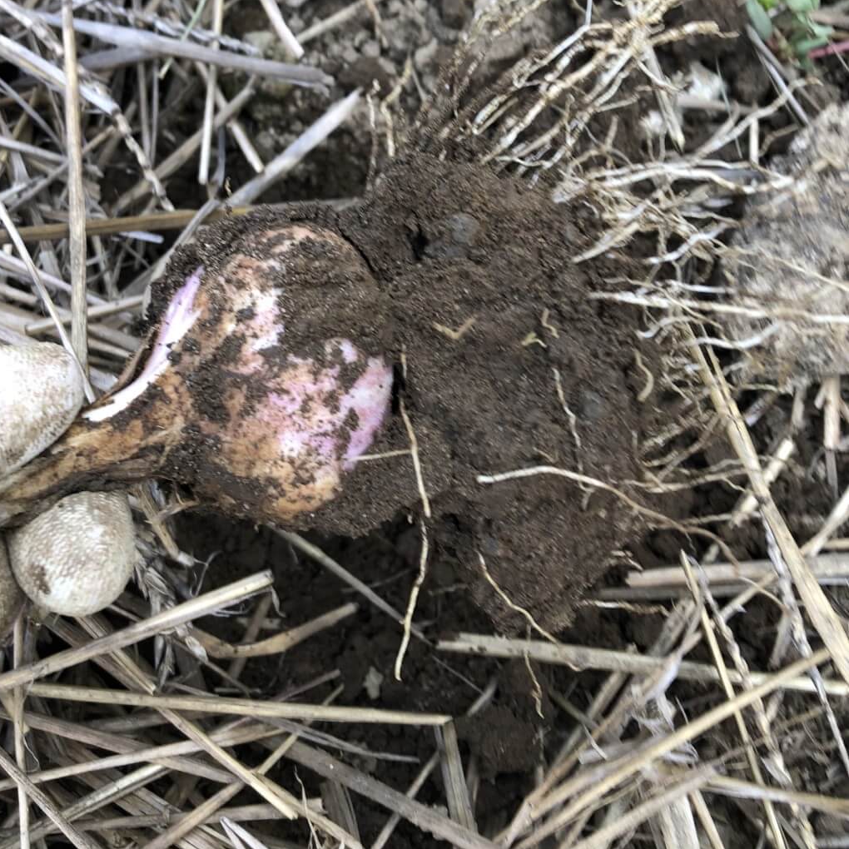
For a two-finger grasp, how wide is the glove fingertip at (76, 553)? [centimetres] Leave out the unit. 2.2
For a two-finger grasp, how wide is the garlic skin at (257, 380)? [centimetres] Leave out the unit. 5.1
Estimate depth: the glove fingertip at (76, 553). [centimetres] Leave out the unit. 19.8
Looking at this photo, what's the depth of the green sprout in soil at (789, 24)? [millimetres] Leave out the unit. 236
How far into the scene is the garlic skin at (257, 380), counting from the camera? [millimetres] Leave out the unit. 211
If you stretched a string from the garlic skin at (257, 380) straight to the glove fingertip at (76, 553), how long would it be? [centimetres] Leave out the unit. 4.1
